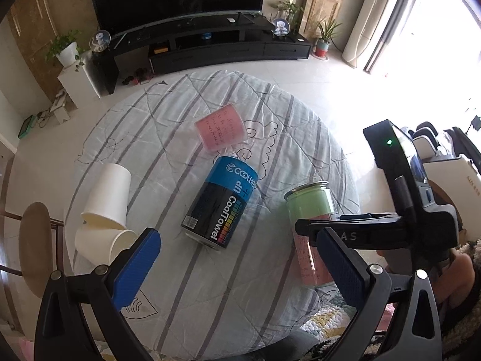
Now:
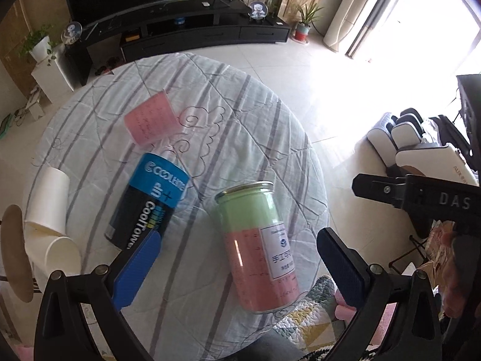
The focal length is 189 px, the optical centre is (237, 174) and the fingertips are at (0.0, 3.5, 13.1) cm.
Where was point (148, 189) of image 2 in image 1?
[231, 186]
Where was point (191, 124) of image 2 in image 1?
[251, 136]
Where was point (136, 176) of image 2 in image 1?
[215, 175]
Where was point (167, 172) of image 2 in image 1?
[246, 173]
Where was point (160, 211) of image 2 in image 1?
[239, 204]
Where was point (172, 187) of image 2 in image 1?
[248, 185]
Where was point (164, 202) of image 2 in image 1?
[243, 197]
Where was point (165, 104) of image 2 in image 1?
[235, 116]
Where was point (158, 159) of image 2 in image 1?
[237, 162]
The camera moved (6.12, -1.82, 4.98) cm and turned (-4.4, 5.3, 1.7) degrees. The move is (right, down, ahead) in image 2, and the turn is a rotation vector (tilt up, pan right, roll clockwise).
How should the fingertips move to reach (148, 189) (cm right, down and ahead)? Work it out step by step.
Match in image 1: (231, 186)
Lens distortion: too large to triangulate
Depth ~ 17.6 cm
Right of the camera ~ -8.9 cm
Down from the camera ~ 1.5 cm
Offset = (right, down, depth) - fingertips = (-8.9, 1.5, 17.6) - (0.0, 3.5, 13.1) = (-8.9, -2.0, 4.5) cm
Between the fingers? no
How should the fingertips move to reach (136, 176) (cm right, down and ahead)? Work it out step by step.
Match in image 1: (215, 175)
Lens distortion: too large to triangulate
Depth ~ 18.2 cm
Right of the camera ~ -10.7 cm
Down from the camera ~ 0.2 cm
Offset = (right, down, depth) - fingertips = (-10.7, 0.2, 18.2) - (0.0, 3.5, 13.1) = (-10.7, -3.3, 5.1) cm
Between the fingers? no
